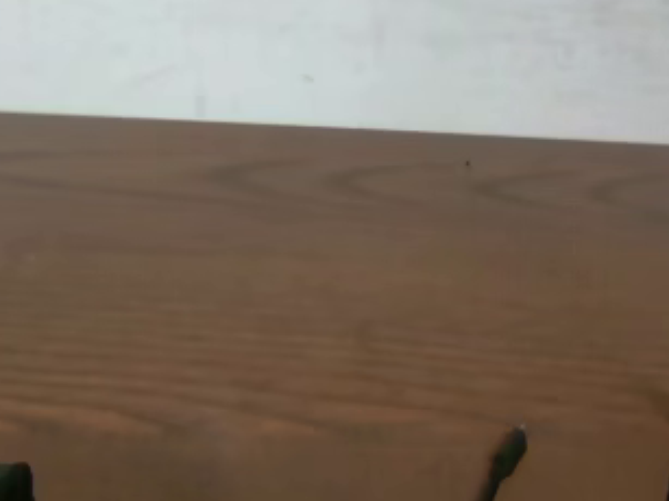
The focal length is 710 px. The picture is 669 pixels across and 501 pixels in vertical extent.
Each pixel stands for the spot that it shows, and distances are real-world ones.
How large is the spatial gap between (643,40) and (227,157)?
0.363m

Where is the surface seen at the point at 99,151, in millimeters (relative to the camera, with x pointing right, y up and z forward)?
(-181, 77, 550)

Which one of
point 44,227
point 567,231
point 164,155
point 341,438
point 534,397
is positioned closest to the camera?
point 341,438

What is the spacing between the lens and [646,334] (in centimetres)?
39.6

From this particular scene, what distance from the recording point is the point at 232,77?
1.932 feet

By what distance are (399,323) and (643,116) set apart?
0.371 meters

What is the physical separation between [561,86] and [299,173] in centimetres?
24.7

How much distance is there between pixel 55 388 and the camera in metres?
0.337

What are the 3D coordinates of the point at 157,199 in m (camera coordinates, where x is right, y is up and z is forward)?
(-0.122, 0.036, 0.493)

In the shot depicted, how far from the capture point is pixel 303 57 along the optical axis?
583 mm

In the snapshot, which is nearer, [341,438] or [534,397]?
[341,438]

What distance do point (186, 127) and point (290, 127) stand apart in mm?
88

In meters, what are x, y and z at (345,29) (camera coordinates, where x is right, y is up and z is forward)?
(0.009, 0.179, 0.573)

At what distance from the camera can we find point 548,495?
29.9 centimetres

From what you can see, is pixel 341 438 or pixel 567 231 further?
pixel 567 231

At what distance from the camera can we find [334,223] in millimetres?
479

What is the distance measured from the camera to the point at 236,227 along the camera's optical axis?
1.538 ft

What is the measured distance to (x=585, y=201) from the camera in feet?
1.735

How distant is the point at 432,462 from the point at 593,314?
15.7 centimetres

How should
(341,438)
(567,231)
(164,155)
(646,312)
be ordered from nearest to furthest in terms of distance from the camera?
(341,438) < (646,312) < (567,231) < (164,155)

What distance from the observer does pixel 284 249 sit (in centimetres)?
44.9

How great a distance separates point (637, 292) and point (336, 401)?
212mm

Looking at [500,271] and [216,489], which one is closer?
[216,489]
